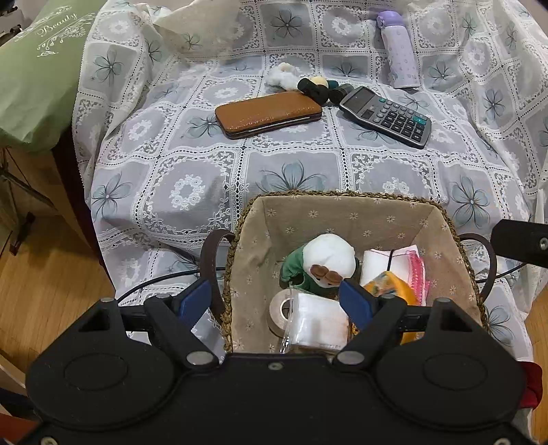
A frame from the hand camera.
(1) How far does the camera sit from the surface at <179, 234>? [centimetres] Leave out the unit.
Solution: 28.1
(2) Depth reading at the surface at <359, 164>? [centimetres] Leave out the unit.
Solution: 28.6
(3) i need the depth for the surface at <332, 41>
[centimetres] Leave out the unit.
Solution: 43.6
(4) Does the surface at <376, 174> appear closer to the camera than the surface at <186, 18> in this picture? Yes or no?
Solution: Yes.
(5) What's the z-distance of the surface at <333, 18> from the camera? [centimetres] Leave out the unit.
Solution: 41.2
(6) What depth does the camera see the surface at <450, 166> at? [centimetres] Leave out the unit.
Solution: 28.2
(7) Estimate the distance that separates the surface at <376, 174> and the surface at <332, 41>. [centimetres] Leave out the unit.
Solution: 36.8
(8) How far is it from the surface at <333, 18> over to the surface at <450, 166>? [centimetres] Leave out the unit.
Solution: 40.7
